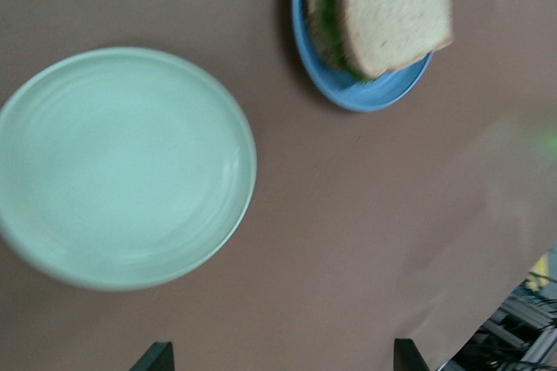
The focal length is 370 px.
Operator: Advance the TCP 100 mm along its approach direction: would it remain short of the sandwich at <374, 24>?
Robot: Yes.
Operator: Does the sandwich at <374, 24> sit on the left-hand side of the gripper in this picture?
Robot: No.
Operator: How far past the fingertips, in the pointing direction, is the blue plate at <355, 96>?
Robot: 26.4 cm.
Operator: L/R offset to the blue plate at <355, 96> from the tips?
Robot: Right 6.0 cm.
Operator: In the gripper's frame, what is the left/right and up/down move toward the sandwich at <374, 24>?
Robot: Right 6.8 cm, up 21.2 cm.
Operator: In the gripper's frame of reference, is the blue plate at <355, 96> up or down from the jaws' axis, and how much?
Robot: Up 16.4 cm.
